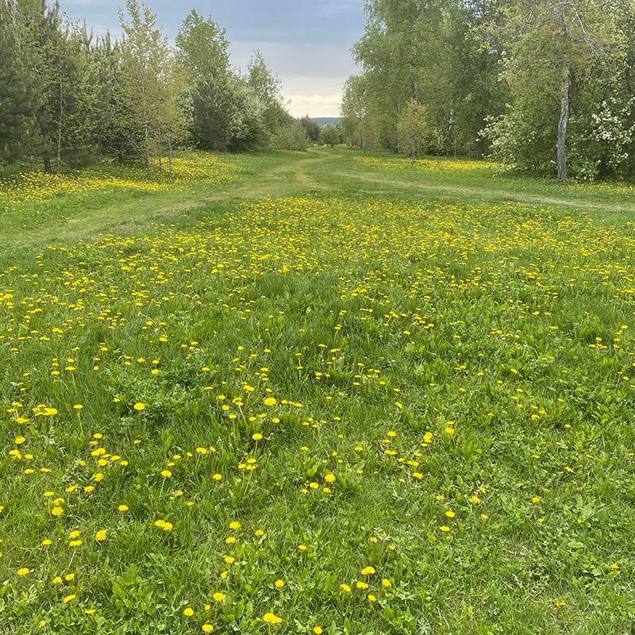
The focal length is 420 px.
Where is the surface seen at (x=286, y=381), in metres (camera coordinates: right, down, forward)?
(-0.33, 0.67, 4.46)

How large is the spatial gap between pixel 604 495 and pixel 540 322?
3.03 m

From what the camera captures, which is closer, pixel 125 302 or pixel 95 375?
pixel 95 375

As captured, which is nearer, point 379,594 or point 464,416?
point 379,594

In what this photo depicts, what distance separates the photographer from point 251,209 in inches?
559

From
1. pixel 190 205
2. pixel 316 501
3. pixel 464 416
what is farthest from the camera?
pixel 190 205

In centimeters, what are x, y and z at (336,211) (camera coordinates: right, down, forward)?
(67, -363, 1454)

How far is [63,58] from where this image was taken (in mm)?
21484

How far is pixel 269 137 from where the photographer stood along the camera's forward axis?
52094mm

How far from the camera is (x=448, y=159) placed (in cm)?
4272

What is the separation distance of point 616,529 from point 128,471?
3.47 meters

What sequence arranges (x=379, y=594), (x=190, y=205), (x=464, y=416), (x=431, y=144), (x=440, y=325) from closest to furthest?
1. (x=379, y=594)
2. (x=464, y=416)
3. (x=440, y=325)
4. (x=190, y=205)
5. (x=431, y=144)

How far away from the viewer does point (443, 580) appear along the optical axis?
247 cm

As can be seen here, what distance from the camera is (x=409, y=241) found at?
1008 cm

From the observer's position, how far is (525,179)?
25.5m

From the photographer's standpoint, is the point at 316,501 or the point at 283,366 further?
the point at 283,366

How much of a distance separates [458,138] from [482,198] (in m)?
33.3

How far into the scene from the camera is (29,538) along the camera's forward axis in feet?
8.45

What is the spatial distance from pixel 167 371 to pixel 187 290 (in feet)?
8.46

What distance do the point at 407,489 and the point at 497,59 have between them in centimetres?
5123

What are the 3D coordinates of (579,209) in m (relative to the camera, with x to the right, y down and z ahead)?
(9.45, -3.88, 15.34)

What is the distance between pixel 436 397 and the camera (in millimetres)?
4238

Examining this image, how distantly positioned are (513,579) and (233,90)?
50286mm
